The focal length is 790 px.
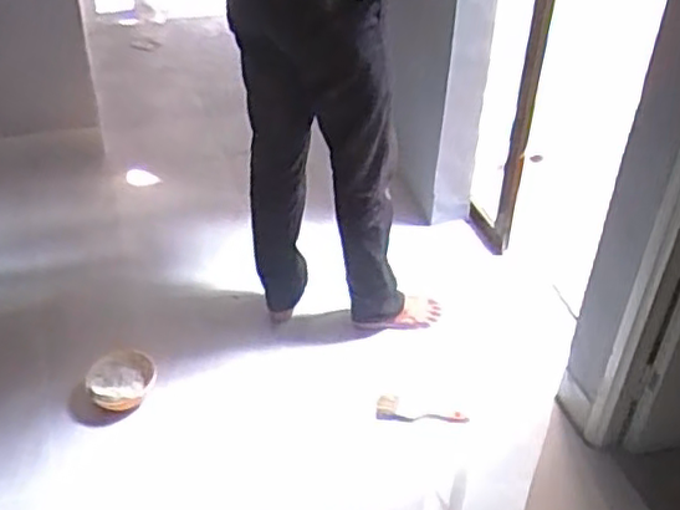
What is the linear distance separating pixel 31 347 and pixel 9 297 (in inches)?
9.16

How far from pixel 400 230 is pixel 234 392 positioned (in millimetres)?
705

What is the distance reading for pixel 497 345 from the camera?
76.83 inches

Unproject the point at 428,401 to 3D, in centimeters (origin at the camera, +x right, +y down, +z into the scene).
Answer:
(19.8, 32.7, 177.0)

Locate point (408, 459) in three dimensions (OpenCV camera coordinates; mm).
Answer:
(141, 422, 1632)

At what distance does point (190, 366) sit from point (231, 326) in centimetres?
30.7

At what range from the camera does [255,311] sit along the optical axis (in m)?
2.039

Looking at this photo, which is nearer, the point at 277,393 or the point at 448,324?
the point at 277,393

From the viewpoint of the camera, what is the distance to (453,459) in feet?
5.371

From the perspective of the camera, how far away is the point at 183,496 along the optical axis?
1.600m

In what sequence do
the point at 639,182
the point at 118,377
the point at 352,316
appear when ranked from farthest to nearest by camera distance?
the point at 352,316
the point at 118,377
the point at 639,182

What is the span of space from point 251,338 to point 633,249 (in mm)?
998

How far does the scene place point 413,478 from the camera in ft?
5.168

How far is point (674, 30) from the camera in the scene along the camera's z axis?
1.280 metres

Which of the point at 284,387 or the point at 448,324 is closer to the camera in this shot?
the point at 284,387

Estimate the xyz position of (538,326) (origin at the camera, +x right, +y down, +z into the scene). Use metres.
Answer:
(0.508, 0.183, 2.019)

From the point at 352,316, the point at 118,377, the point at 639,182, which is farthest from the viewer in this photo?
the point at 352,316

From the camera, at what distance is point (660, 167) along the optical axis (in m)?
1.514

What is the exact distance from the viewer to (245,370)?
179.1 centimetres

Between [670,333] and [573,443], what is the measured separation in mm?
337

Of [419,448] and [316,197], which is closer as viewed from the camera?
[419,448]

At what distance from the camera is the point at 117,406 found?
5.511 ft

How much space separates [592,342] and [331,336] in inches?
25.21
